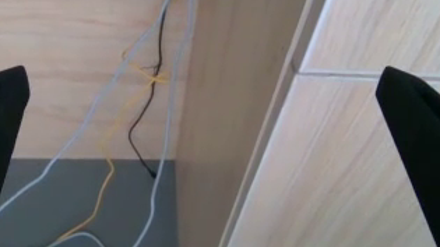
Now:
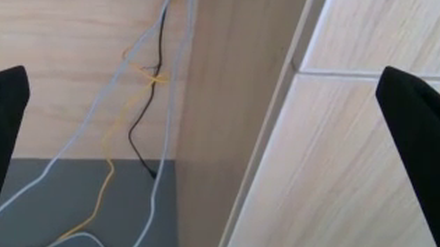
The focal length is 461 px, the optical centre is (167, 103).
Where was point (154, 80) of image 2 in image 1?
[154, 80]
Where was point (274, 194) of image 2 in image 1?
[274, 195]
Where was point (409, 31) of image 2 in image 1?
[410, 31]
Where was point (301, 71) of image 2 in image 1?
[300, 72]
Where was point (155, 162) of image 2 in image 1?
[155, 162]
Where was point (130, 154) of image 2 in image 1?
[130, 154]
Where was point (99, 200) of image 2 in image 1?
[99, 200]
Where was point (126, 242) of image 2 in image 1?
[126, 242]
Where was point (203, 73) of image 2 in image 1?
[203, 73]
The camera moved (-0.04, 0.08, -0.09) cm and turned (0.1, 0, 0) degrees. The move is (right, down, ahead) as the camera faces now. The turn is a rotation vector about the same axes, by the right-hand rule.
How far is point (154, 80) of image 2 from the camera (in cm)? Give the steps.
In image 1: (154, 80)
Lens distortion: small
Without the rotation = (154, 80) rotated by (-0.1, 0, 0) degrees = (154, 81)
Parallax in y = 81 - 80 = 1 px, too small to triangulate
Depth ≈ 97.4 cm
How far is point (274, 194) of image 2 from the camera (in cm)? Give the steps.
In image 1: (274, 195)
Lens distortion: small
Without the rotation = (274, 195) rotated by (-0.1, 0, 0) degrees = (274, 196)
Parallax in y = 196 - 194 = 2 px, too small to triangulate
Depth ≈ 48.6 cm
